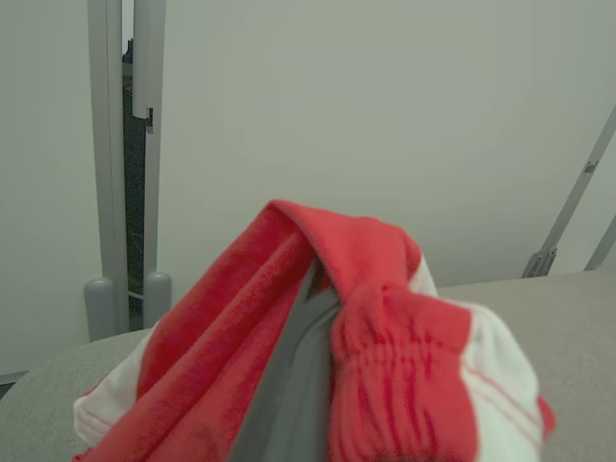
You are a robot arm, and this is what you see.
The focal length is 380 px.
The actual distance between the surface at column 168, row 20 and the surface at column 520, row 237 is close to 96.6 cm.
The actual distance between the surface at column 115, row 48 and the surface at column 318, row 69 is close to 25.4 cm.
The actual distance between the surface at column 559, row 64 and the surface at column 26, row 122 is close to 89.1 cm.
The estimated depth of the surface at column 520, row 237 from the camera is 99.8 cm.
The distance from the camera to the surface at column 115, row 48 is 45.0 cm.
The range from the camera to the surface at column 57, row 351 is 63.0 cm.
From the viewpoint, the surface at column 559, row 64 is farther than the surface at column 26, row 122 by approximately 25.0 cm.
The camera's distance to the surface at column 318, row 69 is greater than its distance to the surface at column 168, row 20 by 9.3 cm.
